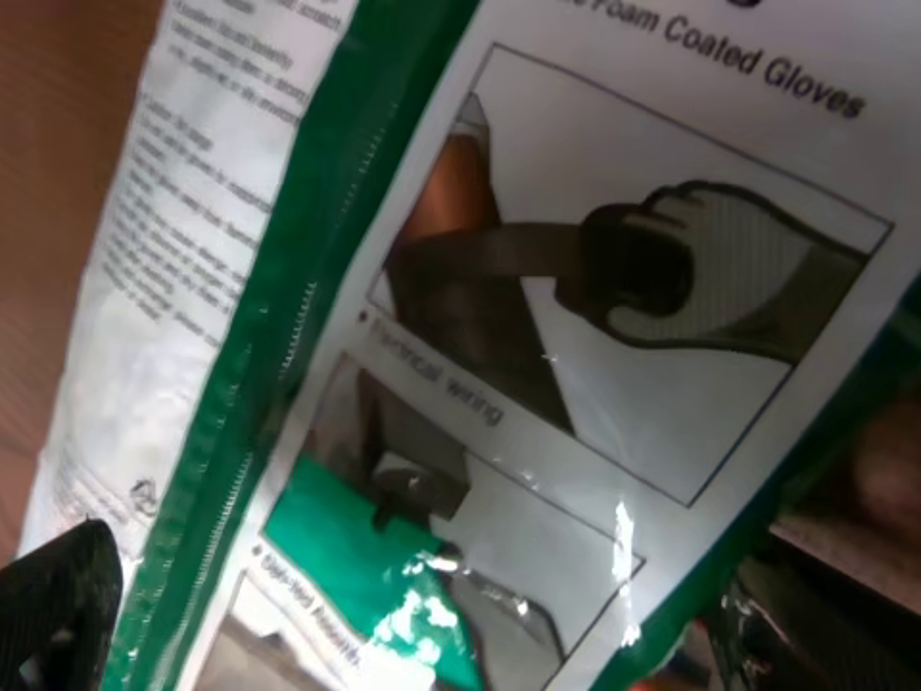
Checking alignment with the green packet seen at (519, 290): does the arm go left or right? Right for the green packet seen at (519, 290).
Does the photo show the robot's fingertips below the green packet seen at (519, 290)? Yes.
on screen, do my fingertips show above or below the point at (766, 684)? In the photo, the fingertips are above the point at (766, 684).
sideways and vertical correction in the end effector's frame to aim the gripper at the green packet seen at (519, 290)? The gripper should go 1.6 centimeters right and 4.3 centimeters up.
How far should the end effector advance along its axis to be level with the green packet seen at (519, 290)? Roughly 0.5 centimeters.
